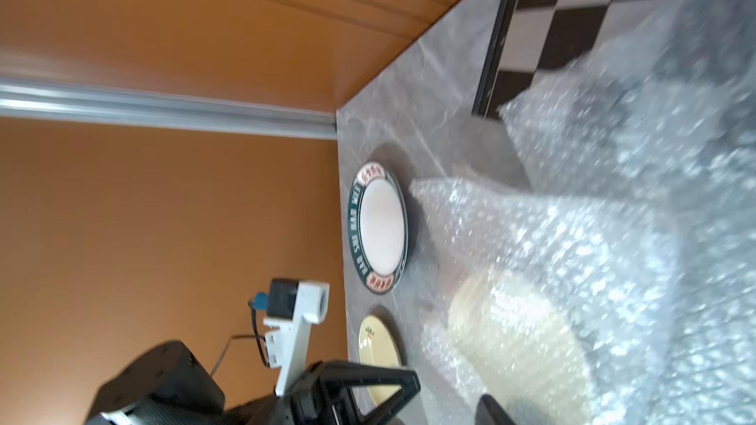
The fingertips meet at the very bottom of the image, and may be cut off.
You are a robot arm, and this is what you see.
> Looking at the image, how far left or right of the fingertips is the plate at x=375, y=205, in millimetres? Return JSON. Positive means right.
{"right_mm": -12}
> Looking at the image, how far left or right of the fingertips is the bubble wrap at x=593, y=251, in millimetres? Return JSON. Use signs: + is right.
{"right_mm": 154}
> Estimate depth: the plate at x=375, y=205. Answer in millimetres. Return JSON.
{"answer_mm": 520}
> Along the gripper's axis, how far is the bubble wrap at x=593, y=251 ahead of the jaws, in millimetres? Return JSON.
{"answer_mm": 135}
